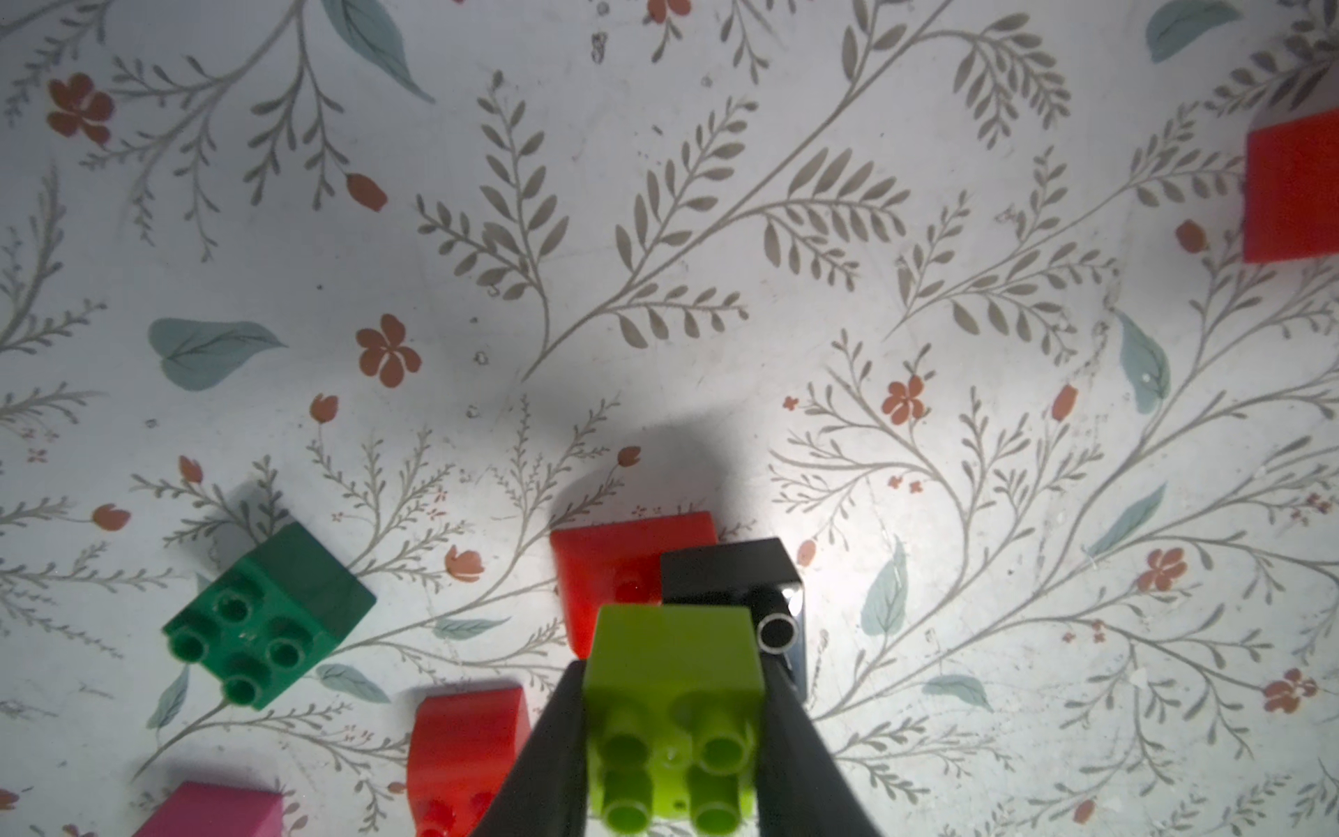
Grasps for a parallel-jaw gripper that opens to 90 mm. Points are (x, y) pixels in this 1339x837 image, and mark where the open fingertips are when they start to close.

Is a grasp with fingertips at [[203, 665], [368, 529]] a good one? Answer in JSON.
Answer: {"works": true}

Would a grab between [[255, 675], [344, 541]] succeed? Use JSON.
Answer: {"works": true}

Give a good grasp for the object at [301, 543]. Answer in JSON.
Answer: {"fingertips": [[176, 550], [397, 639]]}

